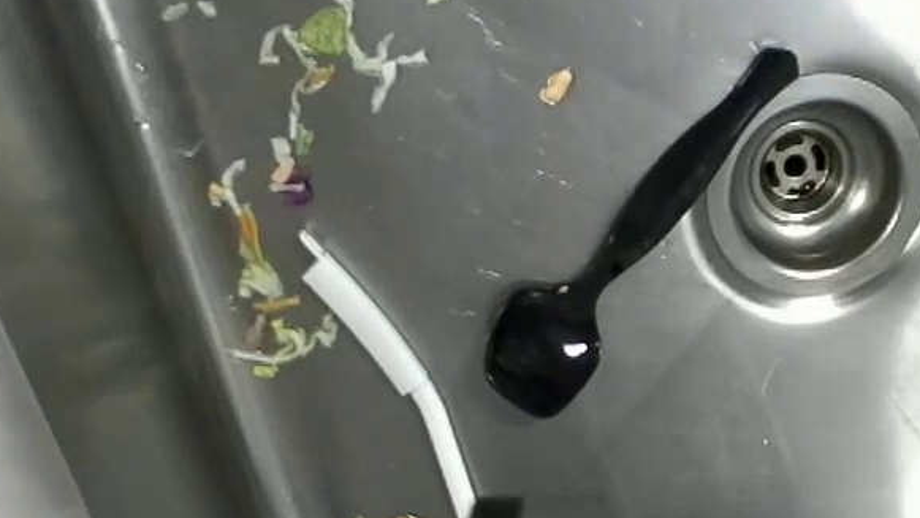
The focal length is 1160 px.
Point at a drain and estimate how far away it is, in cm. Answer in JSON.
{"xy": [824, 197], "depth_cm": 59.1}
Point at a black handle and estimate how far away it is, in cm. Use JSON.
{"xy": [669, 189], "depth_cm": 56.8}
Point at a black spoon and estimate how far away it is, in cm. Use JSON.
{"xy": [542, 355], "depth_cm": 56.3}
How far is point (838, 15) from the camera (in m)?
0.543
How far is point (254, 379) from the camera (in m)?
0.577
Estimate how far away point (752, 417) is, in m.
0.627
